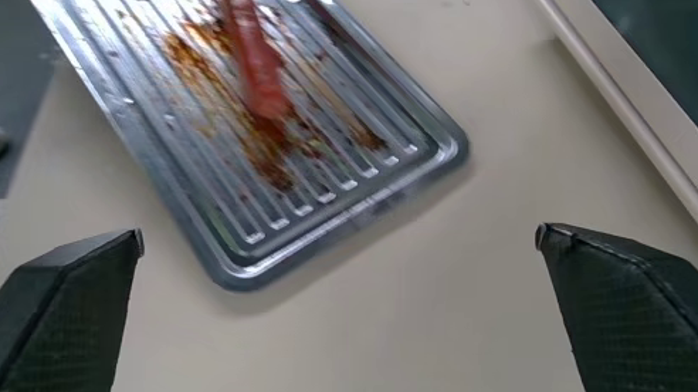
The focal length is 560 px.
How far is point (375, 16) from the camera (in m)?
0.342
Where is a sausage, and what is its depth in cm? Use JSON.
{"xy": [256, 56], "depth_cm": 28.2}
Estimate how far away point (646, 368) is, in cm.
7.1
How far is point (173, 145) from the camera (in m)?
0.256
